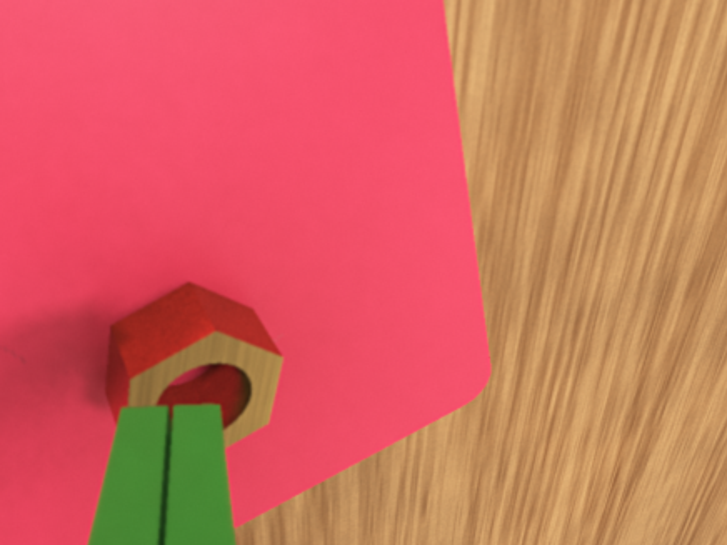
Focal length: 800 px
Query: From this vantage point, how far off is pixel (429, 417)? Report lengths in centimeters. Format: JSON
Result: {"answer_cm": 18.6}
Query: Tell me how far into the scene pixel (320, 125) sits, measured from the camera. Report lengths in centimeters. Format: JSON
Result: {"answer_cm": 12.6}
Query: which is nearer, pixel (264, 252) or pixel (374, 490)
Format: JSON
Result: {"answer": "pixel (264, 252)"}
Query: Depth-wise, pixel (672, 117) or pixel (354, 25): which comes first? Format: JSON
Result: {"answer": "pixel (354, 25)"}
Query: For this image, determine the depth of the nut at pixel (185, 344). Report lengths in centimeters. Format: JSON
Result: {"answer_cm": 12.1}
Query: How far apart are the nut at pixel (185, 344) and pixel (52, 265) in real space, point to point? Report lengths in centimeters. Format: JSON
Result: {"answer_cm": 2.4}
